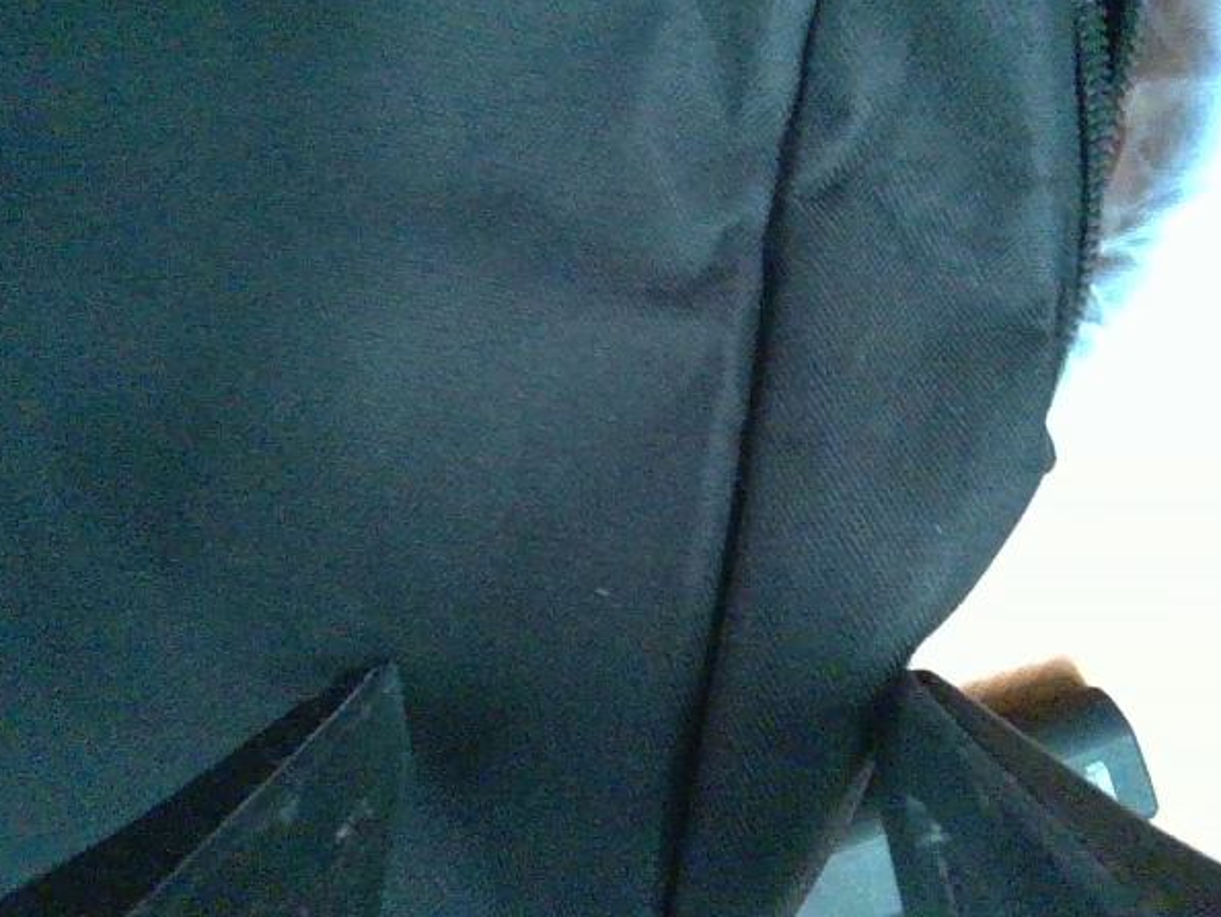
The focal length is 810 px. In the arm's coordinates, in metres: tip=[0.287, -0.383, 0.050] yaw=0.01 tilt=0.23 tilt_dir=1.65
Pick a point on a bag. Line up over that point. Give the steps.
Bag: at (527, 342)
Spot straight below the gripper: (642, 678)
Offset right in the picture ≈ -0.015 m
Offset up in the picture ≈ 0.043 m
Picture right, in the arm's axes = (cos(yaw), sin(yaw)) = (cos(0.01), sin(0.01)) = (1.000, 0.010)
Picture up, in the arm's axes = (-sin(yaw), cos(yaw)) = (-0.010, 1.000)
Move = offset right × picture right + offset up × picture up = -0.015 × (1.000, 0.010) + 0.043 × (-0.010, 1.000) = (-0.015, 0.043) m
Target = tip + move = (0.287, -0.383) + (-0.015, 0.043) = (0.272, -0.340) m
Distance to move = √((-0.015)² + 0.043²) = 0.046 m
Lined up to begin with (within 0.02 m)? 0.046 ≥ 0.02, so no
